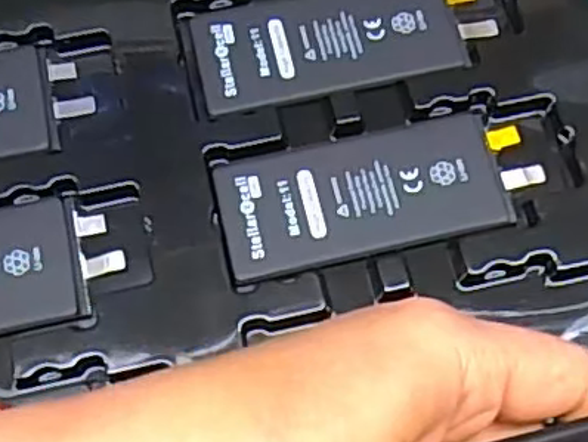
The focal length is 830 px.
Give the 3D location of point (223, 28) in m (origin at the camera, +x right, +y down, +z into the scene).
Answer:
(-0.026, -0.071, 0.304)

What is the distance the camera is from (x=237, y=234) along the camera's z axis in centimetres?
27.8

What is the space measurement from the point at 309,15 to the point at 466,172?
0.083m

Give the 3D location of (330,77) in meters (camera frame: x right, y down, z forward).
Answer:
(0.013, -0.052, 0.300)

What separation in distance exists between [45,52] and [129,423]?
7.31 inches

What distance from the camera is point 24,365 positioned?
0.862 feet

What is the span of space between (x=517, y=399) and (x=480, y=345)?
0.66 inches

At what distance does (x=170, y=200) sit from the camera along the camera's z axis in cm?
28.0

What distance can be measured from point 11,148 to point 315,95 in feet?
0.358

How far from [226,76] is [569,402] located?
16.6 centimetres

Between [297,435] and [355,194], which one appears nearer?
[297,435]

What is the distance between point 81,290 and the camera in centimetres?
27.3

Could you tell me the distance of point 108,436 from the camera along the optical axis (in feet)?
0.516

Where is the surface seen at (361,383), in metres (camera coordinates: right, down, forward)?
(0.013, 0.032, 0.166)

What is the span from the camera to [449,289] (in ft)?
0.910

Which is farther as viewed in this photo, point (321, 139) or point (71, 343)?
point (321, 139)

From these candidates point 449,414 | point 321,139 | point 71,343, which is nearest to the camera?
point 449,414

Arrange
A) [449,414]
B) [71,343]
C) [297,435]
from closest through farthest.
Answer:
[297,435]
[449,414]
[71,343]

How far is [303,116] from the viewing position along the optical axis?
0.964 ft

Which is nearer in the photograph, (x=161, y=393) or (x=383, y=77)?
(x=161, y=393)

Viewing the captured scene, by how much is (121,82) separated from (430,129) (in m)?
0.113

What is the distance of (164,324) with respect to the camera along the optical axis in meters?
0.267

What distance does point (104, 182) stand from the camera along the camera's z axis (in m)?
0.283
